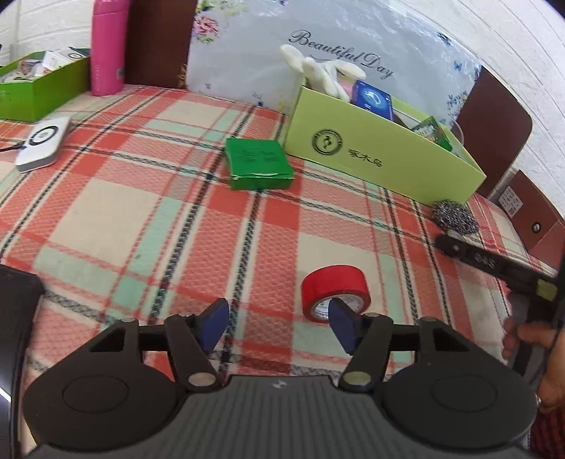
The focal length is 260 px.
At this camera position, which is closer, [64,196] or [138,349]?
[138,349]

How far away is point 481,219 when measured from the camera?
1.233 ft

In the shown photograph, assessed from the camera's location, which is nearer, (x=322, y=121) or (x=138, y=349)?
(x=138, y=349)

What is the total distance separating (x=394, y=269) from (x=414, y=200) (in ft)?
0.492

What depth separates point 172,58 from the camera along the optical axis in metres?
0.343

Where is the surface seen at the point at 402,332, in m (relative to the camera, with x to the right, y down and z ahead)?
(0.046, 0.035, 0.087)

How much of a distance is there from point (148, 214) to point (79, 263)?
0.071 m

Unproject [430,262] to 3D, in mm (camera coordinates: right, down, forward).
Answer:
(169, 27, 258)

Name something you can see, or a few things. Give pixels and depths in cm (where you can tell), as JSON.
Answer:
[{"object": "green box", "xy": [39, 85]}, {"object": "pink bottle", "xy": [107, 46], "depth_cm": 26.5}, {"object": "lime box", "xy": [371, 148], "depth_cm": 28.2}, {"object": "red tape roll", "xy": [335, 293]}, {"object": "green packet", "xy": [258, 164], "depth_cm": 24.7}]

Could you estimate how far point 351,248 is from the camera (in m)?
0.237

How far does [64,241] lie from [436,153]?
0.393 m

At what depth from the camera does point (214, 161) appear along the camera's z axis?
0.260 meters

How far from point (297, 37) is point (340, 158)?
216 mm

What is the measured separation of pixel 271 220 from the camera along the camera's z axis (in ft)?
0.761

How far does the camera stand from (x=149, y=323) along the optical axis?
14.5 cm

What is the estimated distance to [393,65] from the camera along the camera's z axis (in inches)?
12.85

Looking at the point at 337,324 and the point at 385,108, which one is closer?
the point at 337,324

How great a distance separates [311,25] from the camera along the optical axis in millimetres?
296
